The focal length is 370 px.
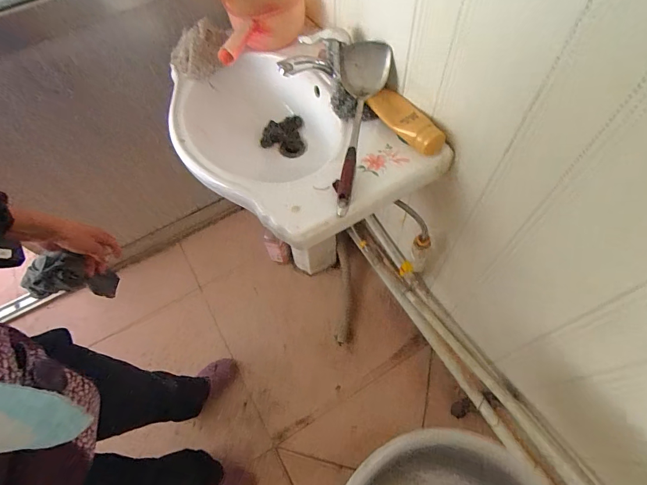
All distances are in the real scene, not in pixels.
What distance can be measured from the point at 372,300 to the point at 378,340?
135 mm

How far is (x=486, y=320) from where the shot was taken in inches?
34.48

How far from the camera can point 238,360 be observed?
1.236 meters

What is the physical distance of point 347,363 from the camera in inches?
48.02

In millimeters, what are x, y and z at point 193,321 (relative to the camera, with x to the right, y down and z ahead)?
(-458, 280, 1288)

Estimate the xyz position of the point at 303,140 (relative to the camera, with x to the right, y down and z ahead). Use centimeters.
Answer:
(-4.8, -24.2, 86.7)

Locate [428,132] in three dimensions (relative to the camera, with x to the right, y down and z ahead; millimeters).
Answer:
(179, -188, 622)

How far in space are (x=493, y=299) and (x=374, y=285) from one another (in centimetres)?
48.5

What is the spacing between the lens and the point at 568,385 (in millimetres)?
687

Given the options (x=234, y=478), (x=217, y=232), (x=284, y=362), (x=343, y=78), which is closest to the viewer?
(x=343, y=78)

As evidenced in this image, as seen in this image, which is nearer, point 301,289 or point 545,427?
point 545,427

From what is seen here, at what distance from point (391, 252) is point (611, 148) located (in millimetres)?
716

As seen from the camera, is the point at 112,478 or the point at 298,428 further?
the point at 298,428

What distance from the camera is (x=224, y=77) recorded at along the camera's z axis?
0.807 m

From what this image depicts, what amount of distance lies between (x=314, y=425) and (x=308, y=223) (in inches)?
31.89

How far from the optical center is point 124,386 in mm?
1014

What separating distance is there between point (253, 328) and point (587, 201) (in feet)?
3.522

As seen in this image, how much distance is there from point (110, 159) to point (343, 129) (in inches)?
29.92

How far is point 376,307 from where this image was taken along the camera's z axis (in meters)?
1.253

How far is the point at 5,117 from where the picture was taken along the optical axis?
855 mm

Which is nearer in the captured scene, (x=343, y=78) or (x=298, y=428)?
(x=343, y=78)

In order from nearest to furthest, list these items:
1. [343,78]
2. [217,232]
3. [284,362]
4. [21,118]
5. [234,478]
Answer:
[343,78], [21,118], [234,478], [284,362], [217,232]

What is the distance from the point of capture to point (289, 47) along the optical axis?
790 millimetres
